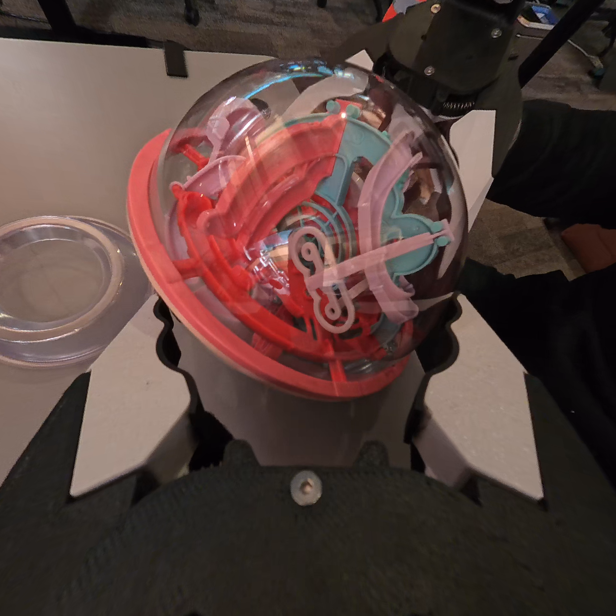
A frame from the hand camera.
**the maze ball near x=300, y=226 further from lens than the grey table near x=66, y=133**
no

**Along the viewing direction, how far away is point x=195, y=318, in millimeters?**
81 mm

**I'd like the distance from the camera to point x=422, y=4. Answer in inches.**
6.3 in

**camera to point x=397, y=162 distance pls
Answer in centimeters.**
9.5 cm

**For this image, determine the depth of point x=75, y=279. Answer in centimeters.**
18.5 cm

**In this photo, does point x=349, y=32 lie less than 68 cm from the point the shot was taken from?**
no

